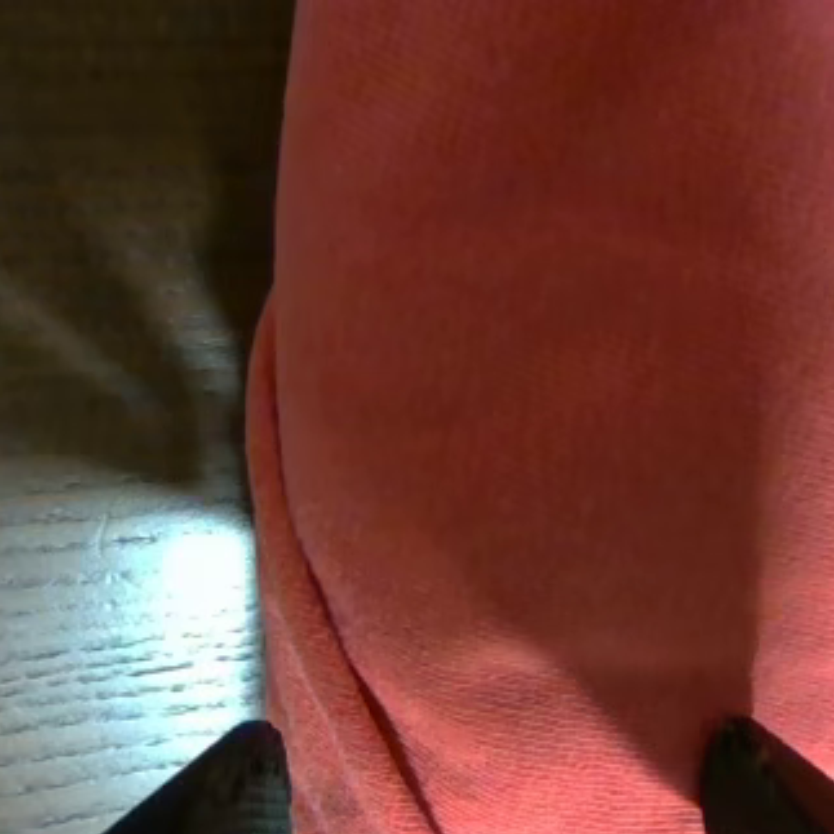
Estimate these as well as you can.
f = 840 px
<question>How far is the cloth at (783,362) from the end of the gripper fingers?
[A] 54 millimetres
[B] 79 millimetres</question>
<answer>A</answer>
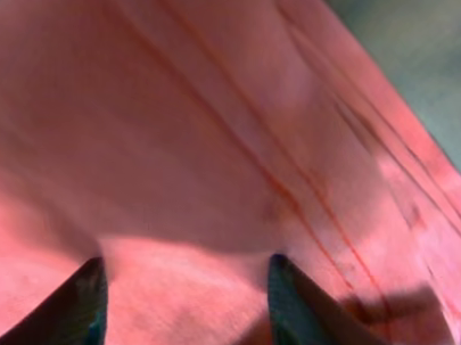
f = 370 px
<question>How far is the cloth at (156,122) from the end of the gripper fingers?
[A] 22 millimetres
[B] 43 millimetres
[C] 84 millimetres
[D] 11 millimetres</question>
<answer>B</answer>
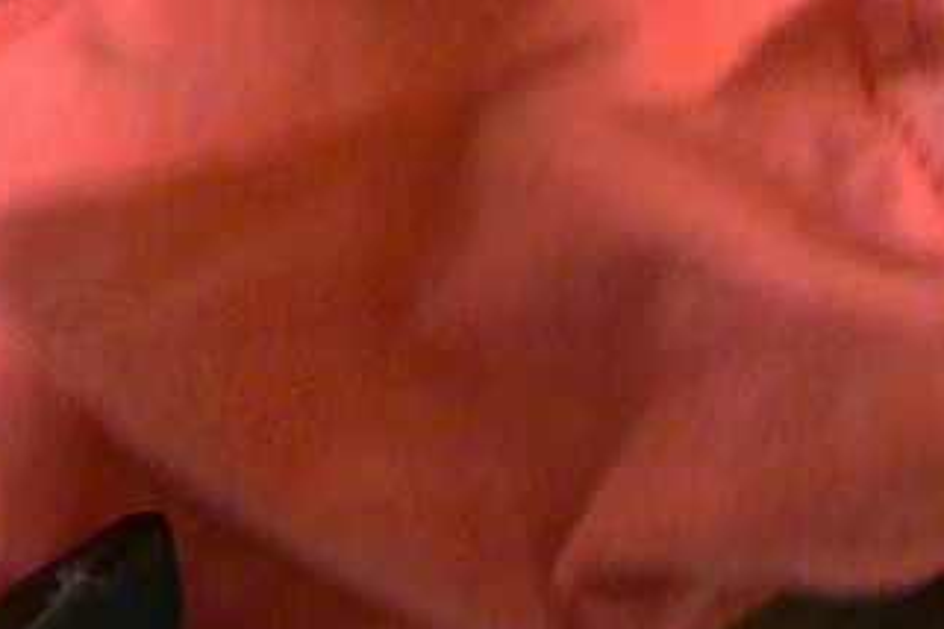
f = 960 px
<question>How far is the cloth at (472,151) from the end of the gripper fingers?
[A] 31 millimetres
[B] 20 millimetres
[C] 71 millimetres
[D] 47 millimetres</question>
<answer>D</answer>
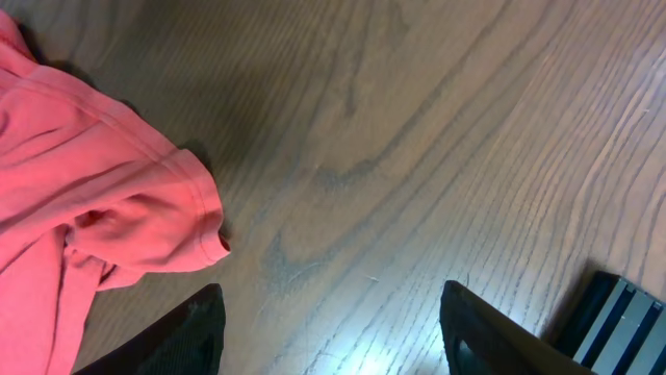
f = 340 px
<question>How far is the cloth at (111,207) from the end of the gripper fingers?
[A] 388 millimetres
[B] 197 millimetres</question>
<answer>B</answer>
